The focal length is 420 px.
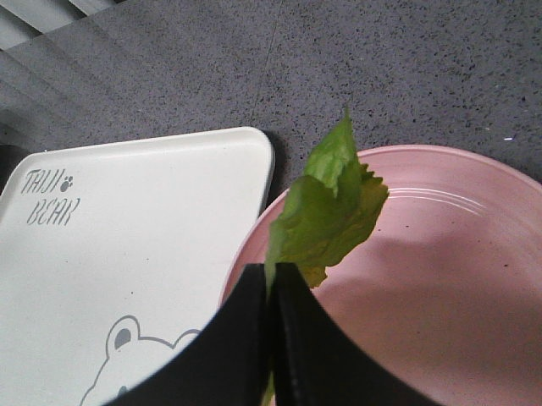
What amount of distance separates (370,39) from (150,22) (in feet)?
1.053

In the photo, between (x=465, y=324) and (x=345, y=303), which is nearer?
(x=465, y=324)

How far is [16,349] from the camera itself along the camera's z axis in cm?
36.6

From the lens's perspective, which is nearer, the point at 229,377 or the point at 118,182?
the point at 229,377

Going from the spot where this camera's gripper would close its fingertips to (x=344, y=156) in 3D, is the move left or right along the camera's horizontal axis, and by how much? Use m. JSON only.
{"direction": "right", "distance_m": 0.023}

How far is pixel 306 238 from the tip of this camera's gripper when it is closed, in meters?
0.022

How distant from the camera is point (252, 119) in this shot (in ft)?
1.149

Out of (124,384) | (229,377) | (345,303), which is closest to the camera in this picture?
(229,377)

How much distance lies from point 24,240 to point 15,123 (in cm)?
24.4

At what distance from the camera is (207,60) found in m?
0.425

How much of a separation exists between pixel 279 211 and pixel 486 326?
12.2 cm

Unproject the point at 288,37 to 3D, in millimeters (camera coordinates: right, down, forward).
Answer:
(17, -137, 377)

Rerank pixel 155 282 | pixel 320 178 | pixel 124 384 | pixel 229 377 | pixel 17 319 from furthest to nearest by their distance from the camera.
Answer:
pixel 17 319, pixel 155 282, pixel 124 384, pixel 320 178, pixel 229 377

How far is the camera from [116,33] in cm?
56.7

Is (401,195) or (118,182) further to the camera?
(118,182)

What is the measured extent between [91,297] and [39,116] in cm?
33.5

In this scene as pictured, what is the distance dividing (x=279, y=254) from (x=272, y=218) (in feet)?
0.426

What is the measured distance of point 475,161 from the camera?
21.0 centimetres

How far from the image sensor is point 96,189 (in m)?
0.414

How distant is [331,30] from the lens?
1.153 feet

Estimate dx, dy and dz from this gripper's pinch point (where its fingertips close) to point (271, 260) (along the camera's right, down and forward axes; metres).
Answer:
(0.000, -0.010, 0.003)

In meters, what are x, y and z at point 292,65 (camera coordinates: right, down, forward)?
(0.020, -0.106, 0.357)

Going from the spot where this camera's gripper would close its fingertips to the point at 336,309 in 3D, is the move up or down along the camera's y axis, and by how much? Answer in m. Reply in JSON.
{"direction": "down", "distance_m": 0.037}

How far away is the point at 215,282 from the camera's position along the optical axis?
289 mm

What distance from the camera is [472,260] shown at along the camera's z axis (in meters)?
0.210

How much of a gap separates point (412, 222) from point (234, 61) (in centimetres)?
24.8

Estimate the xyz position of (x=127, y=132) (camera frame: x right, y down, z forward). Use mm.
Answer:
(-148, -61, 440)
